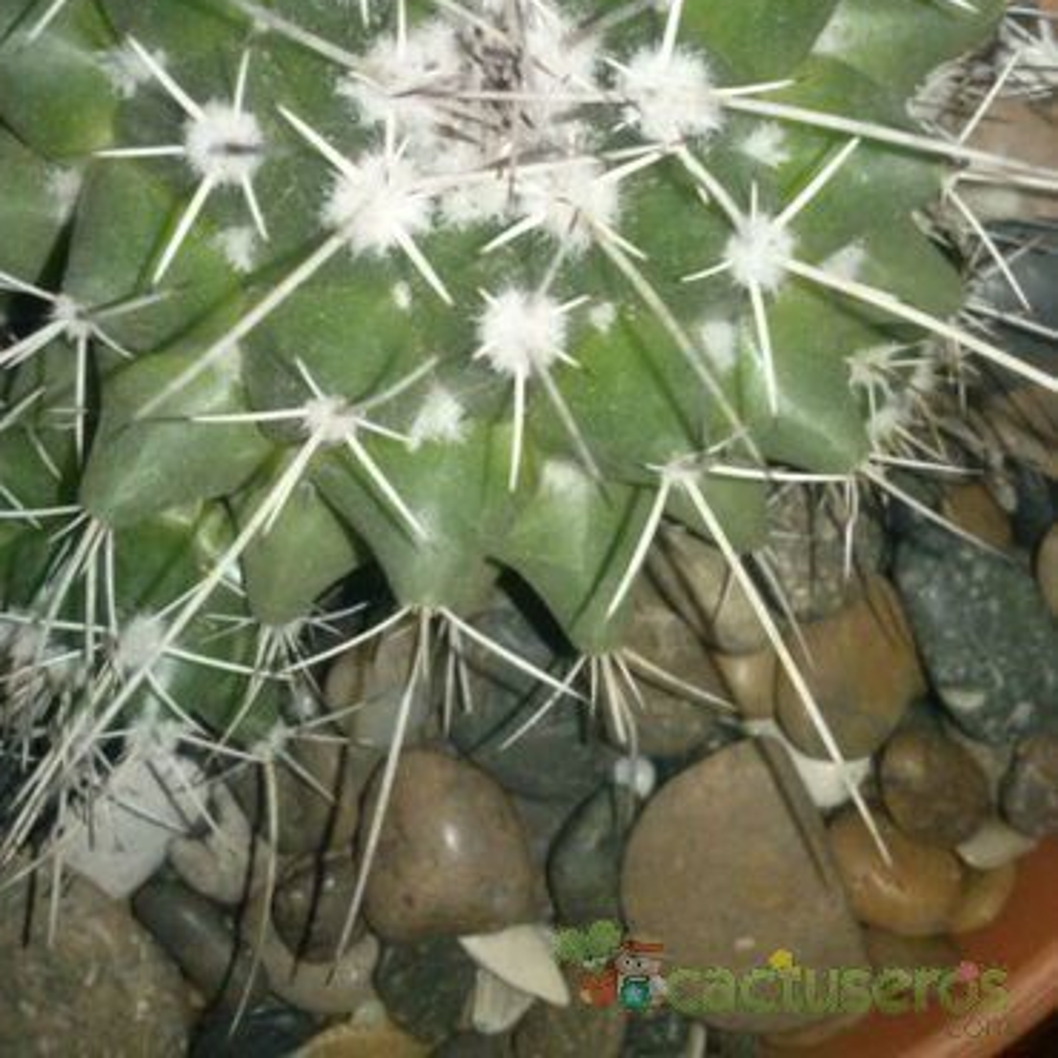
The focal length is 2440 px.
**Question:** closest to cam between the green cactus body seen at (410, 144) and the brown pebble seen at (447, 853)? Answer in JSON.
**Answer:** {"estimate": "green cactus body"}

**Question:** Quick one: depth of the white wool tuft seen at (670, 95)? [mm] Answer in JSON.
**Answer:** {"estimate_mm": 169}

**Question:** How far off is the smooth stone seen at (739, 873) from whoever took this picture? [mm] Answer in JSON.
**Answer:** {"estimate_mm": 236}

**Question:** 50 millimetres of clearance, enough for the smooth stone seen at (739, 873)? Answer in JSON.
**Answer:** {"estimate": true}

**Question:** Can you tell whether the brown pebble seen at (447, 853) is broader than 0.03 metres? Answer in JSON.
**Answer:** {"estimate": false}

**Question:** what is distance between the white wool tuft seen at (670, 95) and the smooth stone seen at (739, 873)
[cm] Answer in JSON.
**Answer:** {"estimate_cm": 10.0}

